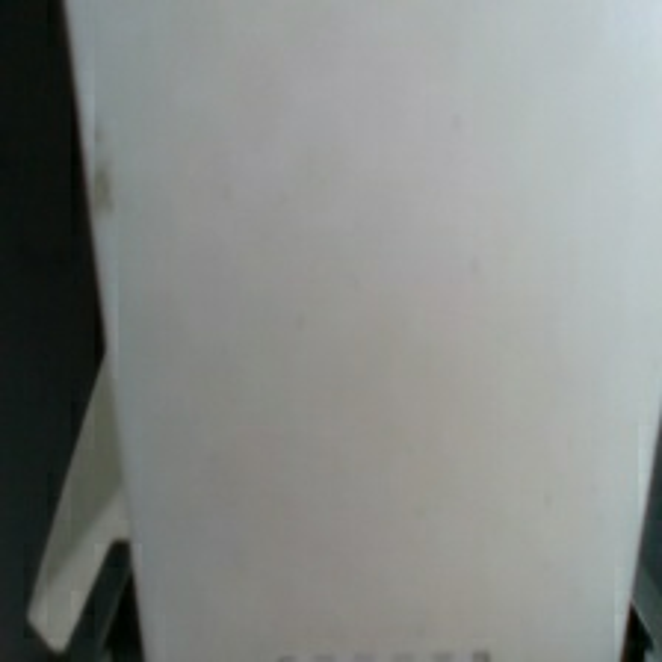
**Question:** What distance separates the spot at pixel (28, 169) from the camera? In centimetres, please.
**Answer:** 20.2 centimetres.

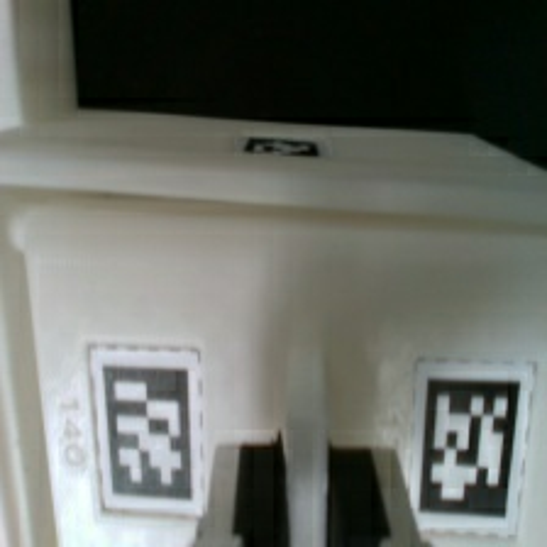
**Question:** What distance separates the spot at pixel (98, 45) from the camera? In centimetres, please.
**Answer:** 13.1 centimetres.

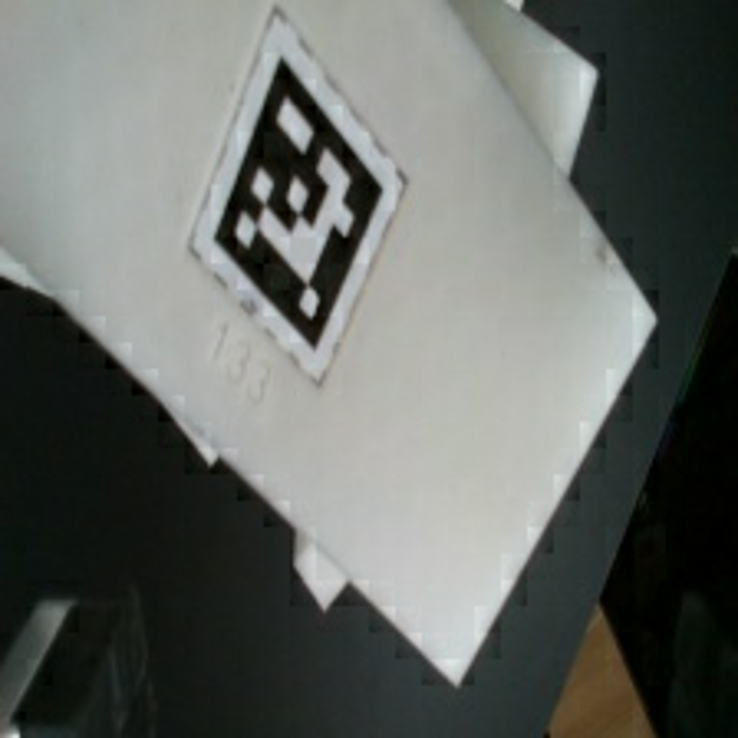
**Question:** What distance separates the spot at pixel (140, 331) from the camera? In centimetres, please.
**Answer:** 8.1 centimetres.

